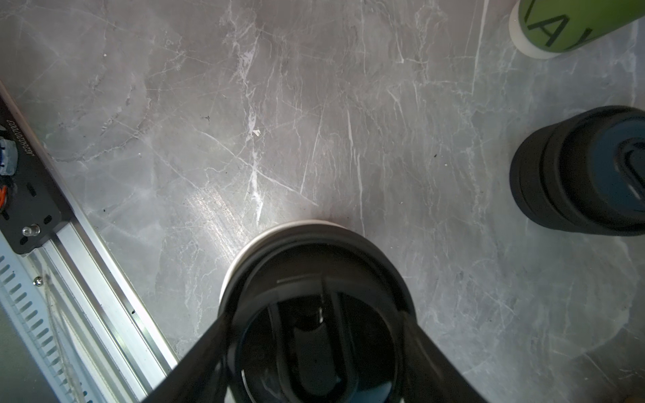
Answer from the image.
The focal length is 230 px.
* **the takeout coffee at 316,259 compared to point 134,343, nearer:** The takeout coffee at 316,259.
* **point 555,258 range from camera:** 20 centimeters.
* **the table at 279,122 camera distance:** 22 centimeters.
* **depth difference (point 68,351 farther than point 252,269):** 15 centimeters.
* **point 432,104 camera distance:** 21 centimeters.
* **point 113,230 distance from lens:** 24 centimeters.
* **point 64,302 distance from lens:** 24 centimeters.
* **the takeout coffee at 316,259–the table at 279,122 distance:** 17 centimeters.
